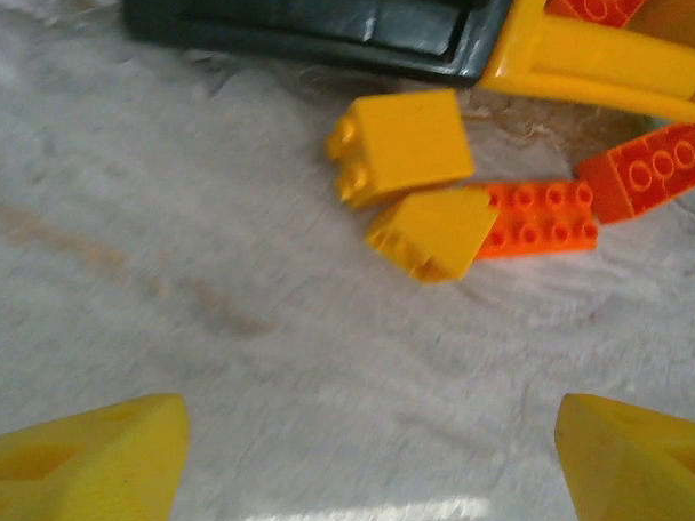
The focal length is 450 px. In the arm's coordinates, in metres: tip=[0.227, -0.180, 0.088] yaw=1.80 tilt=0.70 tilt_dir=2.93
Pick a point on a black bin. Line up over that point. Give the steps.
Black bin: pixel (316, 23)
Spot straight below the gripper: (302, 382)
Offset right in the picture ≈ -0.006 m (measured in the arm's xy plane; from this camera angle, the point appears right of the landing spot)
Offset up in the picture ≈ 0.115 m
Picture right, in the arm's axes = (cos(yaw), sin(yaw)) = (cos(1.80), sin(1.80)) = (-0.227, 0.974)
Picture up, in the arm's axes = (-sin(yaw), cos(yaw)) = (-0.974, -0.227)
Move = offset right × picture right + offset up × picture up = -0.006 × (-0.227, 0.974) + 0.115 × (-0.974, -0.227) = (-0.111, -0.032) m
New position = tip + move = (0.227, -0.180) + (-0.111, -0.032) = (0.116, -0.212) m
Length of the move = √((-0.111)² + (-0.032)²) = 0.116 m
Lined up to begin with (within 0.02 m)? 0.116 ≥ 0.02, so no
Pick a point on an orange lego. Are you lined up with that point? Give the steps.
Orange lego: pixel (542, 216)
Spot straight below the gripper: (302, 382)
Offset right in the picture ≈ 0.100 m
Offset up in the picture ≈ 0.066 m
Picture right, in the arm's axes = (cos(yaw), sin(yaw)) = (cos(1.80), sin(1.80)) = (-0.227, 0.974)
Picture up, in the arm's axes = (-sin(yaw), cos(yaw)) = (-0.974, -0.227)
Move = offset right × picture right + offset up × picture up = 0.100 × (-0.227, 0.974) + 0.066 × (-0.974, -0.227) = (-0.087, 0.082) m
New position = tip + move = (0.227, -0.180) + (-0.087, 0.082) = (0.140, -0.098) m
Length of the move = √((-0.087)² + 0.082²) = 0.120 m
Lined up (within 0.02 m)? 0.120 ≥ 0.02, so no
